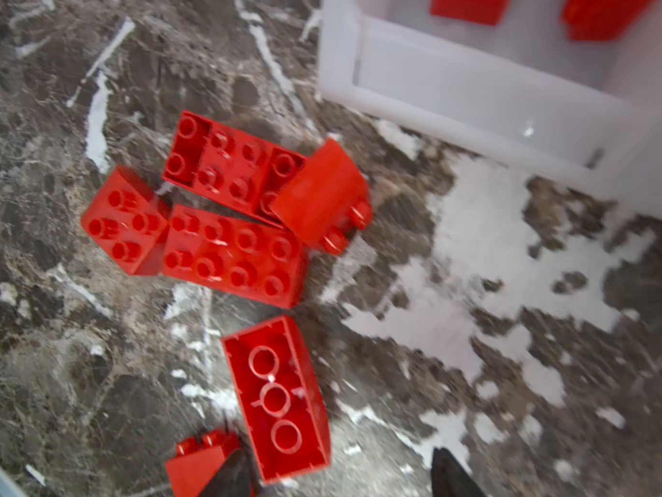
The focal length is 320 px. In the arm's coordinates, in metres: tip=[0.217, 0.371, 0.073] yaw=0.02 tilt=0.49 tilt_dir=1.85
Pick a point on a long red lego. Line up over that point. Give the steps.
Long red lego: pixel (277, 389)
Spot straight below the gripper: (355, 393)
Gap right in the picture ≈ -0.034 m
Gap up in the picture ≈ 0.006 m
Picture right, in the arm's axes = (cos(yaw), sin(yaw)) = (cos(0.02), sin(0.02)) = (1.000, 0.020)
Picture up, in the arm's axes = (-sin(yaw), cos(yaw)) = (-0.020, 1.000)
Move = gap right × picture right + gap up × picture up = -0.034 × (1.000, 0.020) + 0.006 × (-0.020, 1.000) = (-0.034, 0.005) m
Target = tip + move = (0.217, 0.371) + (-0.034, 0.005) = (0.183, 0.376) m
Length of the move = √((-0.034)² + 0.005²) = 0.034 m
Already lined up (within 0.02 m)? 0.034 ≥ 0.02, so no
